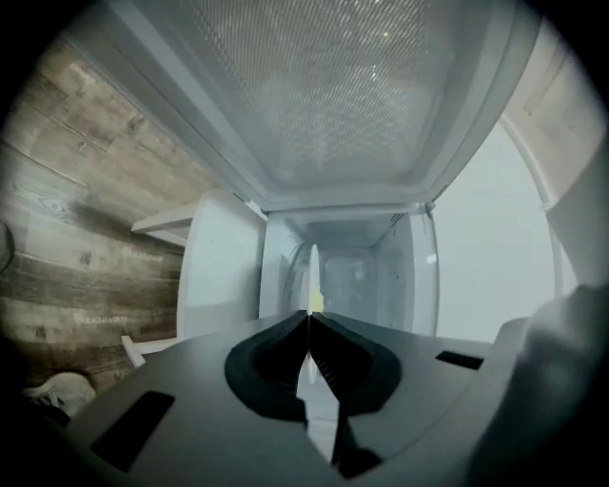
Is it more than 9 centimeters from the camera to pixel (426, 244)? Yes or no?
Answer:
yes
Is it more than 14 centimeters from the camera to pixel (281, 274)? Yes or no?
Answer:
yes
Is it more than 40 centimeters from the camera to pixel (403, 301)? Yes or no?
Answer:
no
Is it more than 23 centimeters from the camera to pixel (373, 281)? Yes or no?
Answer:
yes
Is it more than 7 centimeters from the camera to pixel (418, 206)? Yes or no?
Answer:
yes
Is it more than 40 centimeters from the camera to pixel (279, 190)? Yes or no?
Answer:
no
